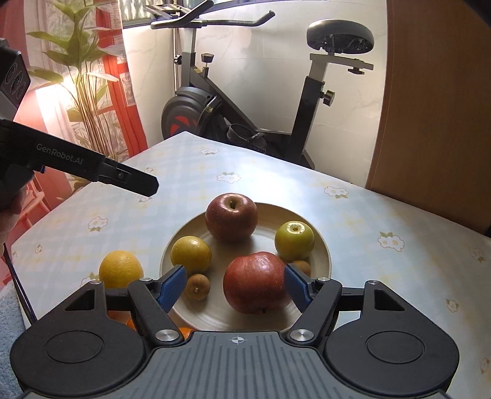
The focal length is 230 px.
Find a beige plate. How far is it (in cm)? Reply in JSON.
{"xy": [212, 313], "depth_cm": 23.0}
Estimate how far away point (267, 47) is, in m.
0.88
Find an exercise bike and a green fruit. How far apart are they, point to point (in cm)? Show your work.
Exercise bike: pixel (200, 108), depth: about 95.4 cm
Green fruit: pixel (294, 238), depth: about 25.1 cm
Offset in the image plane: about 55.6 cm
Depth offset = 95.4 - 25.1 = 70.3 cm
Total distance = sqrt(offset in the image plane^2 + depth offset^2) = sqrt(55.6^2 + 70.3^2) = 89.6 cm
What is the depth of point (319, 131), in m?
1.00
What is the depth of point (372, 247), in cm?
27.8
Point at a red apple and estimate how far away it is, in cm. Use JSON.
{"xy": [253, 279], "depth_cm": 18.7}
